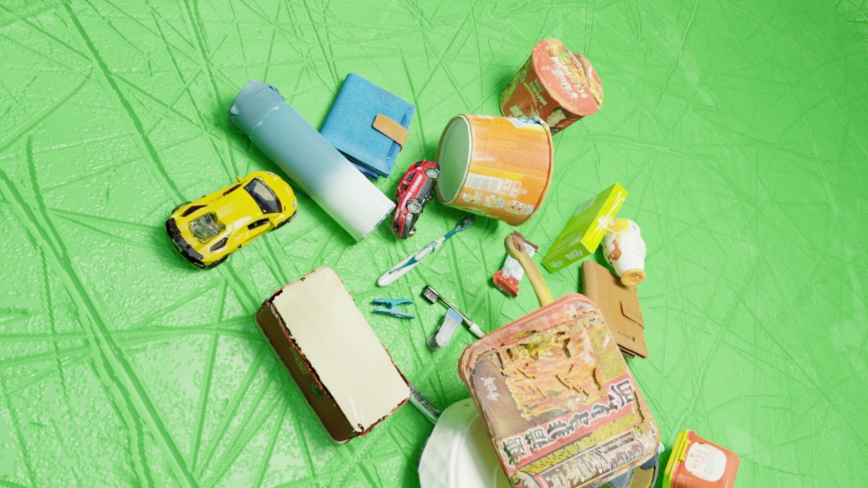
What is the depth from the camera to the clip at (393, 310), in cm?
73.5
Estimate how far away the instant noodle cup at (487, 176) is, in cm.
82.5
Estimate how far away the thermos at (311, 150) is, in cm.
72.7
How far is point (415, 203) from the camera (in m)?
0.770
